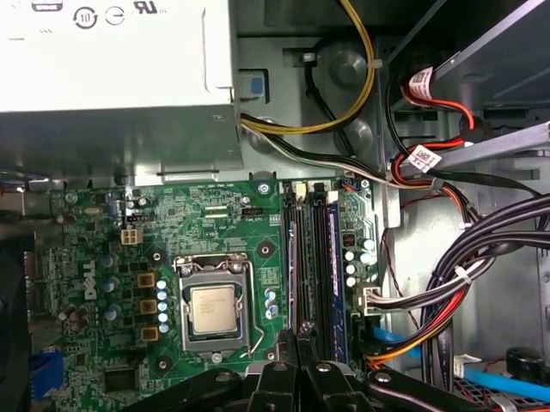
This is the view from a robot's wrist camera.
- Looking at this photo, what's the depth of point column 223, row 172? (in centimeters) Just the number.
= 24.6
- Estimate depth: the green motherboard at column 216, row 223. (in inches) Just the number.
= 9.4
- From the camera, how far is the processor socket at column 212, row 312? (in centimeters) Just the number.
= 23.2
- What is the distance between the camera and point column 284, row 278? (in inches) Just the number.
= 9.5
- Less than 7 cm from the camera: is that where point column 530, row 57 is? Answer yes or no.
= No
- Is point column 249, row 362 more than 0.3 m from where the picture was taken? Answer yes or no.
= No
